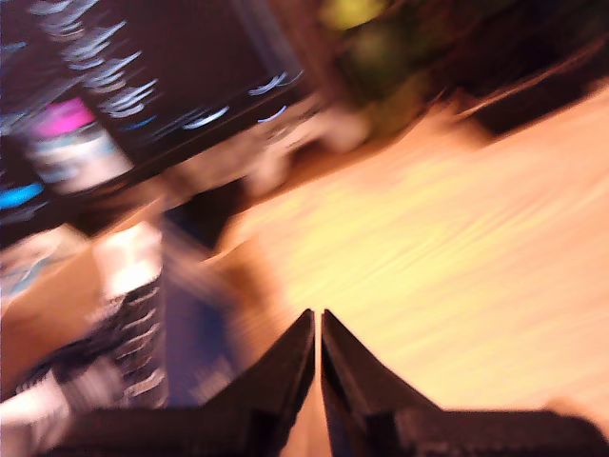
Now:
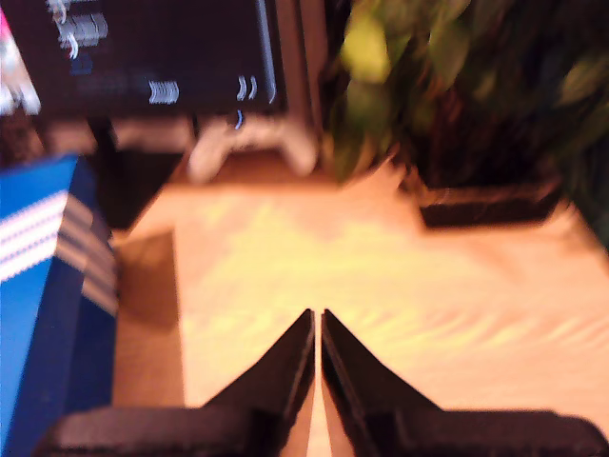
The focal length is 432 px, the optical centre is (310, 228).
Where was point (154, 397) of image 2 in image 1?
hidden
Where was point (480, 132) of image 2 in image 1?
[508, 28]
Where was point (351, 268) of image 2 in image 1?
[420, 201]
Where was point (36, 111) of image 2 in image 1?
[125, 175]
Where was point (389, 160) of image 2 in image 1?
[435, 100]
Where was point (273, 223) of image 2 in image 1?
[340, 194]
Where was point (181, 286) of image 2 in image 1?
[274, 270]
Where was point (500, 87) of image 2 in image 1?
out of view
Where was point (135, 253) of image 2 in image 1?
[233, 261]
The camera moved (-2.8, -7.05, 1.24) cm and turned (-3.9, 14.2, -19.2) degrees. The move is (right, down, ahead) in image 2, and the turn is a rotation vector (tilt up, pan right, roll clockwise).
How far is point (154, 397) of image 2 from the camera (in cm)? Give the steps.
Match in image 1: hidden, so can't triangulate
Depth ≈ 31.2 cm
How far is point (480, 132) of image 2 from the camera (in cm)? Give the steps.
Match in image 1: (508, 28)
Lens distortion: small
Without the rotation = (508, 28) rotated by (3.9, -14.2, 19.2) degrees = (449, 67)
Disparity in y = 67 - 132 = -65 px
Pixels from centre = 67 - 228 = -161 px
Depth = (focal length * move down - pixels from centre * move ahead) / disparity = (432 * (-7.05) - (-161) * 1.24) / (-65) = (-3045.6 - (-199.64)) / (-65) = -2845.96 / (-65) = 43.8 cm
